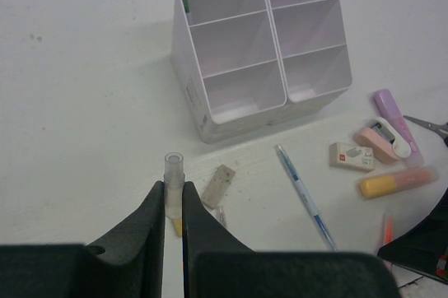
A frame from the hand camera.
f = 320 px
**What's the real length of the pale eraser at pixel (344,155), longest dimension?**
~0.057 meters.

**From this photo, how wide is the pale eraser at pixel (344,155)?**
~0.032 meters.

